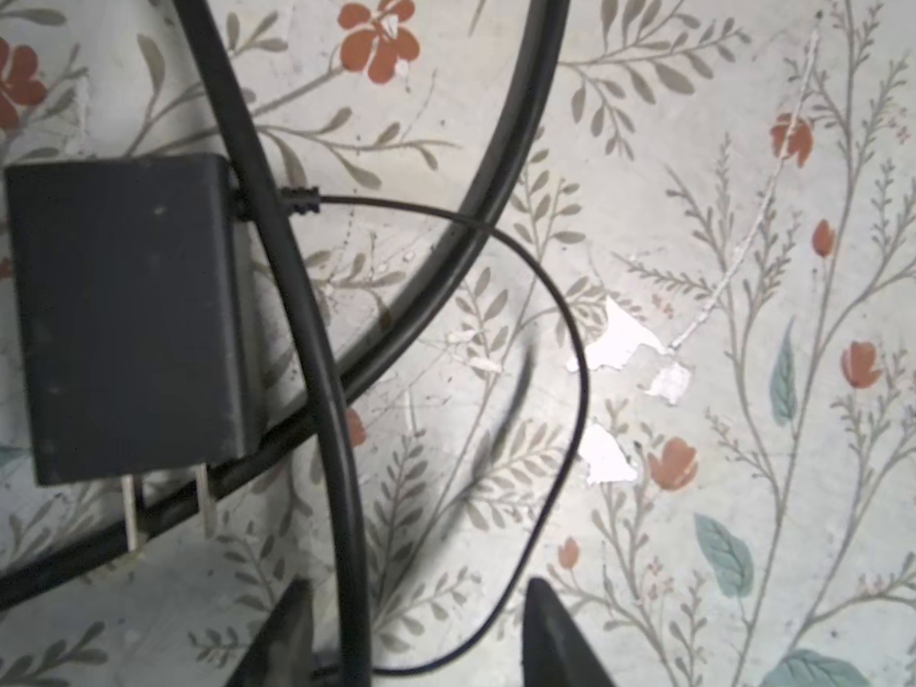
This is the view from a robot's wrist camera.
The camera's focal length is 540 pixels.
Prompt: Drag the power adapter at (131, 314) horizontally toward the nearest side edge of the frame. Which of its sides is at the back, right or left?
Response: right

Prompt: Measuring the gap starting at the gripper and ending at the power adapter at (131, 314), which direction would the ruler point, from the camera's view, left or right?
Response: left

